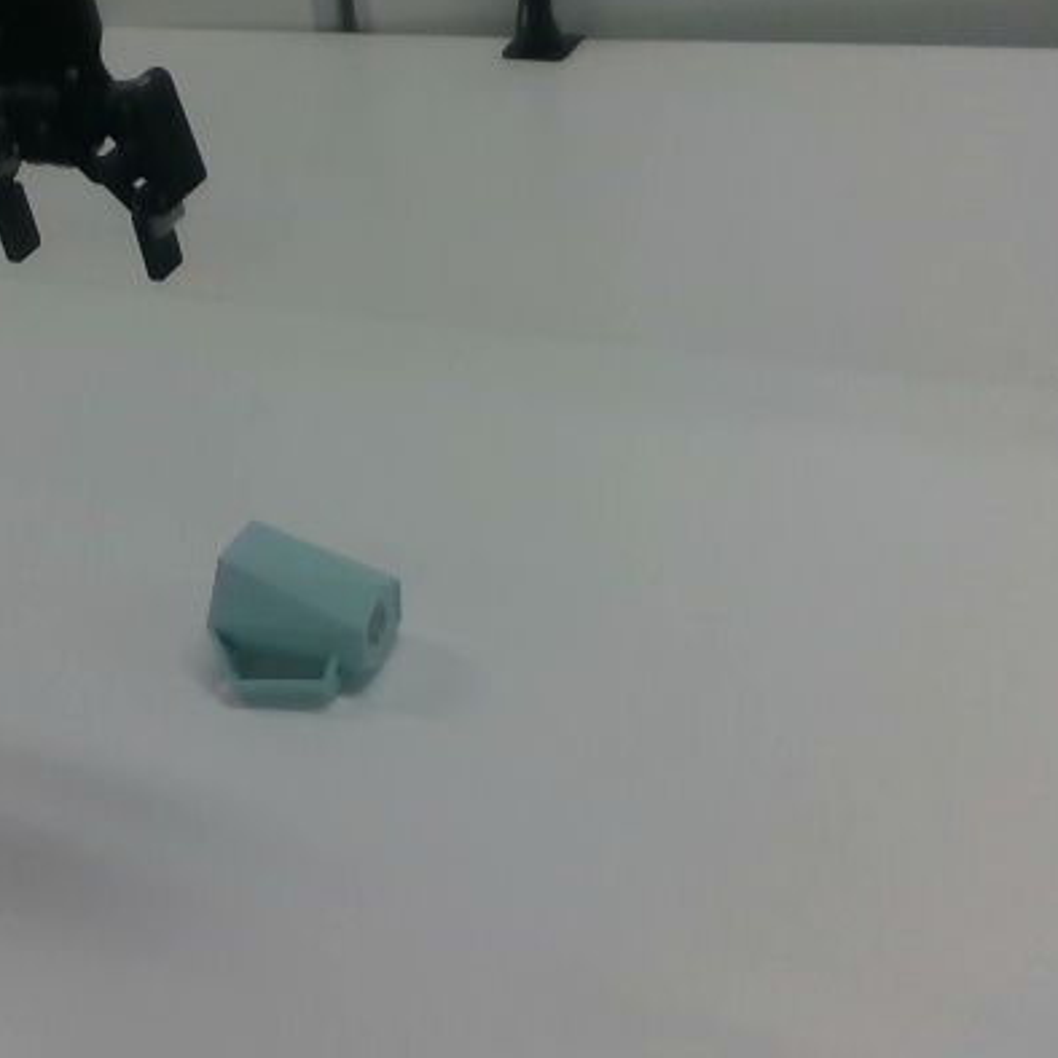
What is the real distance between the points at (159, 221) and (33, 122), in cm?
7.4
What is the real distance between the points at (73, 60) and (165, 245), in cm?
9.8
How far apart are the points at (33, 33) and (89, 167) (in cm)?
6.9
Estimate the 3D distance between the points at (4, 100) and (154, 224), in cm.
9.1
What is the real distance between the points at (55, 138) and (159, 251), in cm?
7.2
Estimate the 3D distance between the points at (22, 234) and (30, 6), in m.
0.15
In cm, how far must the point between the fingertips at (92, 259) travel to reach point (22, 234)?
4.4
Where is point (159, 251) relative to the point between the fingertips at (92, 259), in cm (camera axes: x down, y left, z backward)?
0.0, -3.7, 3.8
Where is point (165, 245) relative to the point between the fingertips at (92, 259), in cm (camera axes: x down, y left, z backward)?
-0.2, -4.0, 4.2
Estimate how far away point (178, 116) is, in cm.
74.5
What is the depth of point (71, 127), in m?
0.75
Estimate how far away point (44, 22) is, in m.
0.72
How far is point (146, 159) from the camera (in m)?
0.74
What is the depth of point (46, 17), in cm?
71.7
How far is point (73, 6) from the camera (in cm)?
72.5
